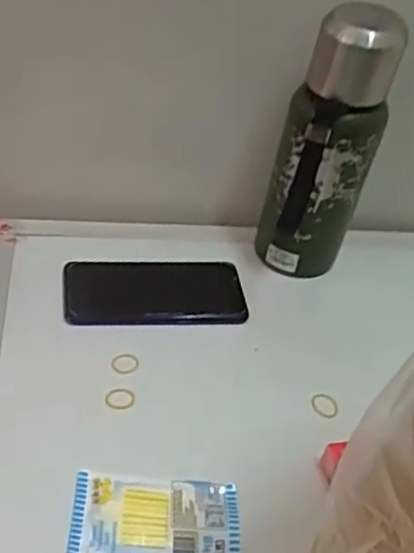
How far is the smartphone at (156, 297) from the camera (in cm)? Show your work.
Edges: (63, 295), (244, 295)
Real size across the view: about 15.2 cm
Size in the image = 244 - 63 = 181 px
Focal length: about 670 px
Depth = focal length * real size / size in the image = 670 * 15.2 / 181 = 56.3 cm
